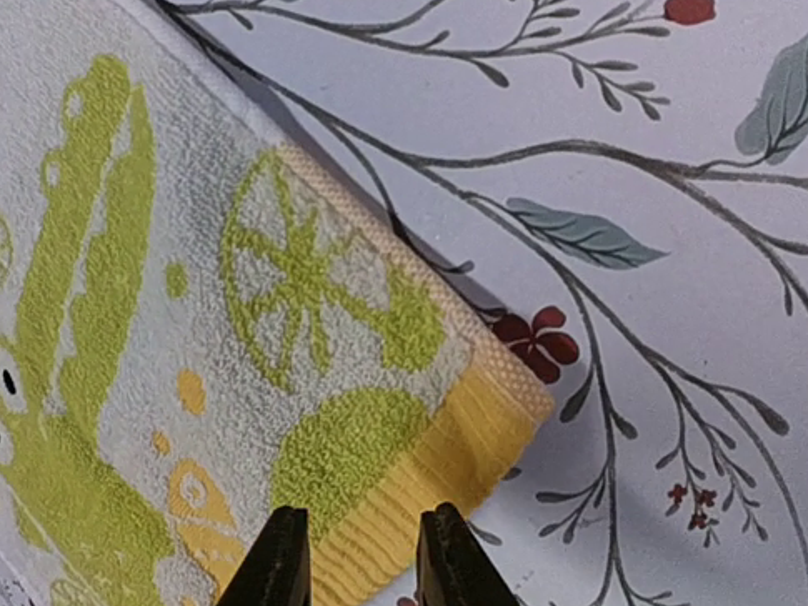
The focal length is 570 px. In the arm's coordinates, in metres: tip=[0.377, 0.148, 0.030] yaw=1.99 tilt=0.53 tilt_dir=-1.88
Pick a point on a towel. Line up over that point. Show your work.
Towel: pixel (147, 333)
Spot straight below the gripper: (401, 478)
Offset right in the image ≈ -0.070 m
Offset up in the image ≈ 0.024 m
Image right, in the arm's axes = (cos(yaw), sin(yaw)) = (cos(1.99), sin(1.99)) = (-0.407, 0.913)
Image up, in the arm's axes = (-sin(yaw), cos(yaw)) = (-0.913, -0.407)
Move = offset right × image right + offset up × image up = -0.070 × (-0.407, 0.913) + 0.024 × (-0.913, -0.407) = (0.007, -0.074) m
Target = tip + move = (0.377, 0.148) + (0.007, -0.074) = (0.384, 0.074) m
Distance to move = √(0.007² + (-0.074)²) = 0.074 m
Lined up before the move (within 0.02 m)? 0.074 ≥ 0.02, so no
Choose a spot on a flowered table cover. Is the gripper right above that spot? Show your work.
Flowered table cover: pixel (583, 59)
Spot straight below the gripper: (401, 478)
Offset right in the image ≈ 0.036 m
Offset up in the image ≈ 0.083 m
Image right, in the arm's axes = (cos(yaw), sin(yaw)) = (cos(1.99), sin(1.99)) = (-0.407, 0.913)
Image up, in the arm's axes = (-sin(yaw), cos(yaw)) = (-0.913, -0.407)
Move = offset right × image right + offset up × image up = 0.036 × (-0.407, 0.913) + 0.083 × (-0.913, -0.407) = (-0.090, -0.001) m
Target = tip + move = (0.377, 0.148) + (-0.090, -0.001) = (0.287, 0.147) m
Distance to move = √((-0.090)² + (-0.001)²) = 0.090 m
Lined up (within 0.02 m)? 0.090 ≥ 0.02, so no
